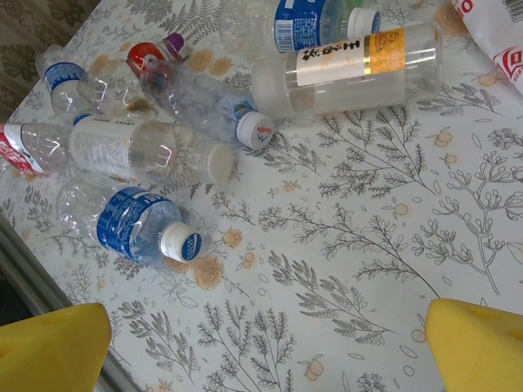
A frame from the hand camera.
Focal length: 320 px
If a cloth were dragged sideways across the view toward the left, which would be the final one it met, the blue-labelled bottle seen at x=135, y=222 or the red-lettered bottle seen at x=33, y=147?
the red-lettered bottle
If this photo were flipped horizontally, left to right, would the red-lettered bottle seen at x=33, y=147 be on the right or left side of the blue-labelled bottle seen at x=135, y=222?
right
